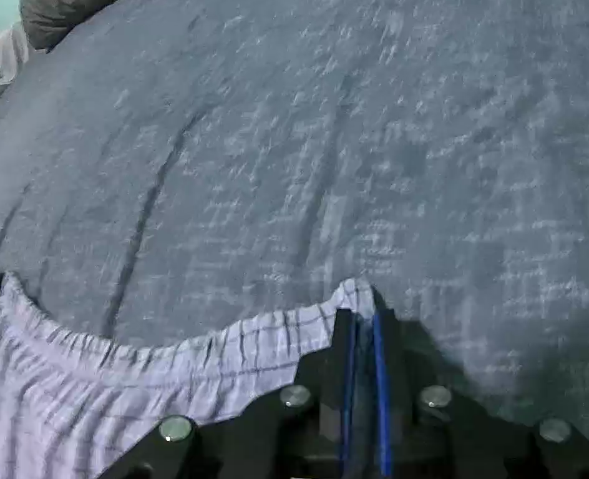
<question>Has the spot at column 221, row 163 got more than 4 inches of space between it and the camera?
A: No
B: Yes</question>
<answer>B</answer>
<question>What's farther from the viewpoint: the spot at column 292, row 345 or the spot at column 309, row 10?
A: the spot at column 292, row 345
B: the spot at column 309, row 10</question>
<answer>B</answer>
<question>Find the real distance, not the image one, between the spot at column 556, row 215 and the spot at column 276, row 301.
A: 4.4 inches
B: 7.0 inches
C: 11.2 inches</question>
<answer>A</answer>
